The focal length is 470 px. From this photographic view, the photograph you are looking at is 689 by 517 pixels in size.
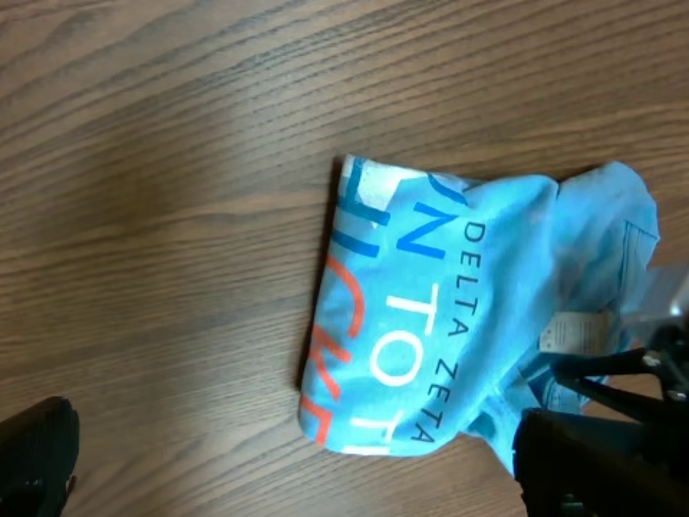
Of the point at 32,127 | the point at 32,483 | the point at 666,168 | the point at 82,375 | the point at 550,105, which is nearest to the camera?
the point at 32,483

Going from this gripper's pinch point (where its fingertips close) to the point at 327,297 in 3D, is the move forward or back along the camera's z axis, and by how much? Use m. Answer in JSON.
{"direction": "forward", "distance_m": 0.207}

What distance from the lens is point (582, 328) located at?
329 mm

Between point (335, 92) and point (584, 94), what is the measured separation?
176 mm

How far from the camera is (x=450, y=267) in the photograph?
0.305 m

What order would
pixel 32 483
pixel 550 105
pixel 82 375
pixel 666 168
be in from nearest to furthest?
pixel 32 483
pixel 82 375
pixel 550 105
pixel 666 168

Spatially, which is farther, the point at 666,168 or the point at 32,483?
the point at 666,168

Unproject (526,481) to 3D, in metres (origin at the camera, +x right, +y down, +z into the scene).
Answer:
(0.036, 0.044, 0.096)

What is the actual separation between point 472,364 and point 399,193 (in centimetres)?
12.5

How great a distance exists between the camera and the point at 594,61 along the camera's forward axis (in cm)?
32.9

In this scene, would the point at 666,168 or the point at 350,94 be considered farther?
the point at 666,168

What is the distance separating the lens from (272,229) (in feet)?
0.991

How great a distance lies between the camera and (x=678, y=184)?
0.374 metres

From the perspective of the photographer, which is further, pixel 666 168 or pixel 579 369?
pixel 666 168

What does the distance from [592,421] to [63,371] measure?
0.319 m

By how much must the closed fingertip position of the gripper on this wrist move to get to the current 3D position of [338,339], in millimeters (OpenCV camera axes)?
(5, 18, 208)

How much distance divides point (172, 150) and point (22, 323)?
14.7 cm

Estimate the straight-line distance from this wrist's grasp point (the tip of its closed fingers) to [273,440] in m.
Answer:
0.273

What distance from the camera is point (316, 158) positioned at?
0.976 ft

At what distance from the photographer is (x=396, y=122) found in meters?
0.305

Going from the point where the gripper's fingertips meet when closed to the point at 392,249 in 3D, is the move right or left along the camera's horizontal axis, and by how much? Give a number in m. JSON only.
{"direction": "right", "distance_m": 0.039}

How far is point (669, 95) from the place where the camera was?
0.351 m

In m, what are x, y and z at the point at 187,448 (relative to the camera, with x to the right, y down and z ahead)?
(-0.115, 0.138, 0.329)

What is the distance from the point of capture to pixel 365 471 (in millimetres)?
374

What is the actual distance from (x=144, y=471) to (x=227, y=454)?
0.061 meters

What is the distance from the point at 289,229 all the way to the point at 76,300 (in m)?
0.143

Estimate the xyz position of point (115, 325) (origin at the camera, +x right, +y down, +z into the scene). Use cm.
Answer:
(-15.0, 4.4, 29.1)
